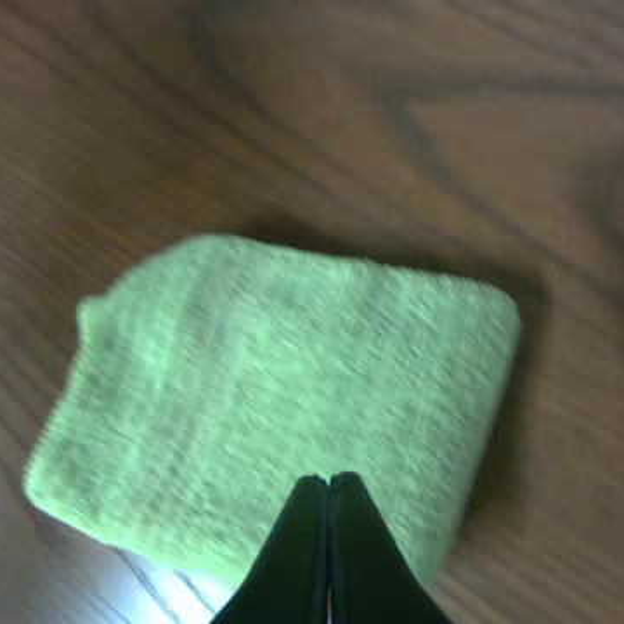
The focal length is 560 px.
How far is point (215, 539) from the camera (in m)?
0.19
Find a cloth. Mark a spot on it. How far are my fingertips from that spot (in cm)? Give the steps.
Where the fingertips would meet: pixel (319, 515), depth ≈ 9.5 cm
Cloth: pixel (278, 364), depth ≈ 19.7 cm
Forward = object depth - fingertip depth = 19.7 - 9.5 = 10.2 cm
Right of the fingertips ≈ -1.5 cm
Down from the fingertips ≈ -1.5 cm
Straight-line distance = √(forward² + right² + down²) = √(10.2² + (-1.5)² + (-1.5)²) = 10.4 cm
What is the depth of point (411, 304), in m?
0.19
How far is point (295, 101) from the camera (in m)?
0.26
